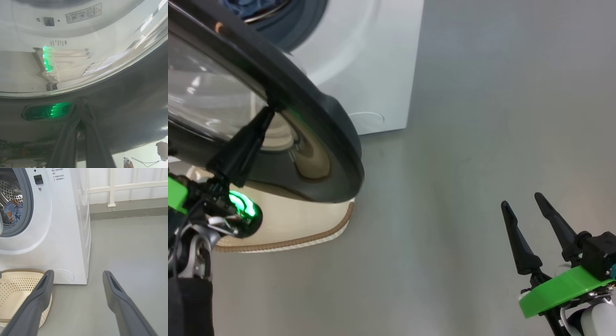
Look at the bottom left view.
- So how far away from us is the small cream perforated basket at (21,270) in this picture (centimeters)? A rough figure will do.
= 51
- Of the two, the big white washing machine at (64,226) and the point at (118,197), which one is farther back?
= point at (118,197)
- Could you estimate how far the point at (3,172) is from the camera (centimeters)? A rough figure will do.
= 57
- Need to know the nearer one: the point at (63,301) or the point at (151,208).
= point at (63,301)
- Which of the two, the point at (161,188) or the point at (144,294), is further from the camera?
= point at (161,188)
